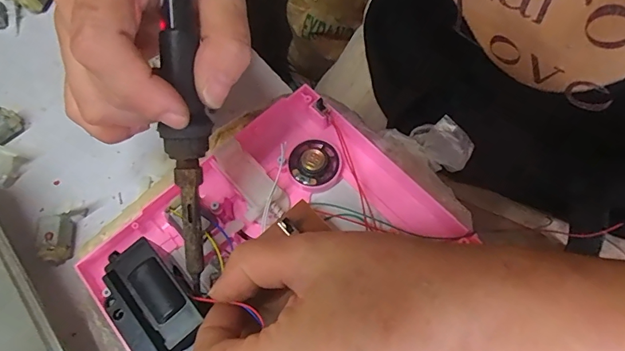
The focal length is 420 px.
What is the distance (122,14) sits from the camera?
0.150 m

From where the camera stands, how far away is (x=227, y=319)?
0.175 metres

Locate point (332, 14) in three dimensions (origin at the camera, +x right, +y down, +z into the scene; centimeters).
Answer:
(3.4, -28.4, 75.1)

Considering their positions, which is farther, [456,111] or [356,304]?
[456,111]

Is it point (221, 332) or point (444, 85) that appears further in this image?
point (444, 85)

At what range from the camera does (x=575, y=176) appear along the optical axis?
288mm

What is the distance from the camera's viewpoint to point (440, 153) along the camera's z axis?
259 millimetres

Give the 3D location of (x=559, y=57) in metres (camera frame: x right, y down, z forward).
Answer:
(0.114, -0.054, 0.202)

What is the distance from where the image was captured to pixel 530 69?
22.2 cm

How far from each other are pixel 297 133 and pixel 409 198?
0.075 m

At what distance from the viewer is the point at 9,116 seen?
286 mm

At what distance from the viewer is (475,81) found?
0.999ft

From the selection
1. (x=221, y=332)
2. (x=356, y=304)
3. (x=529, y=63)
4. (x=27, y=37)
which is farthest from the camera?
(x=27, y=37)

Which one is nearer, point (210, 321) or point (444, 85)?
point (210, 321)

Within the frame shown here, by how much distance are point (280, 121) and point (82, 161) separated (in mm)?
146

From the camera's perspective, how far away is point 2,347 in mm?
228

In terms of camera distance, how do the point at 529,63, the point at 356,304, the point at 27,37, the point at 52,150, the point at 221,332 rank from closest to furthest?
the point at 356,304, the point at 221,332, the point at 529,63, the point at 52,150, the point at 27,37

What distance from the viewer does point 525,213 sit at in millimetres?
319

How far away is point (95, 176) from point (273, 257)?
17.7 centimetres

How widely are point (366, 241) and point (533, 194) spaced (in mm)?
196

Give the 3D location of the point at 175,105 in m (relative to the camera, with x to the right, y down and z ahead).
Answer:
(-0.054, -0.027, 0.163)

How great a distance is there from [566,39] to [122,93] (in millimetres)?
188
